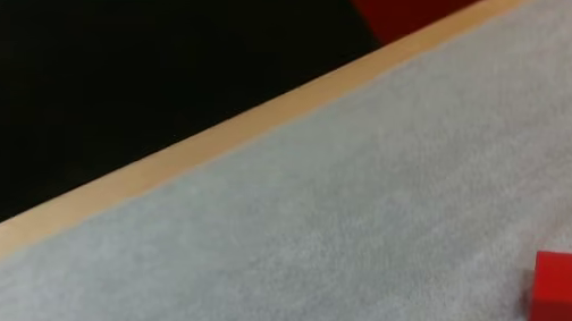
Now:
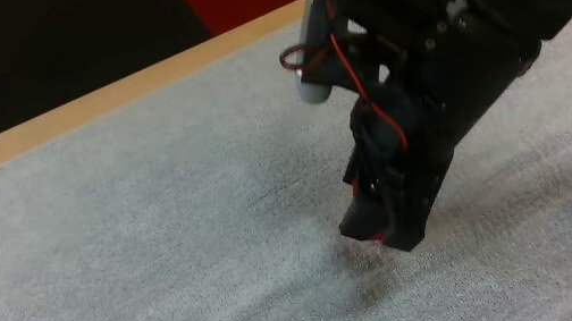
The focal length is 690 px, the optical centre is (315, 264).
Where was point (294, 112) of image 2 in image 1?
[468, 133]
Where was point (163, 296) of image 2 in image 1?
out of view
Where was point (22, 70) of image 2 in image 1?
[189, 77]
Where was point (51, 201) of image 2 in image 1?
[216, 220]
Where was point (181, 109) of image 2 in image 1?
[346, 126]
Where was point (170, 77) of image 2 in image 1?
[337, 91]
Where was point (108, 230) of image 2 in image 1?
[271, 255]
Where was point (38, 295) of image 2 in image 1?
[201, 319]
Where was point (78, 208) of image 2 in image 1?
[242, 229]
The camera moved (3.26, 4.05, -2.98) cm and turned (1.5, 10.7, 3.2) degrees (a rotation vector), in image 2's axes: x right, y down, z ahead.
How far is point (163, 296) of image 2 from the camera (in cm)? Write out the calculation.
Match in image 1: out of view, so can't triangulate
Estimated depth ≈ 53.7 cm
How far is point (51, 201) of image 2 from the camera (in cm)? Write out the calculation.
Match in image 1: (216, 220)
Lens distortion: small
Without the rotation = (216, 220) rotated by (-1.5, -10.7, -3.2) degrees = (78, 246)
Shift in y = 246 - 201 = 45 px
Pixels from centre = 246 - 264 = -18 px
Depth = (focal length * move down - pixels from centre * move ahead) / shift = (690 * 4.05 - (-18) * (-2.98)) / 45 = (2794.5 - 53.64) / 45 = 2740.86 / 45 = 60.9 cm
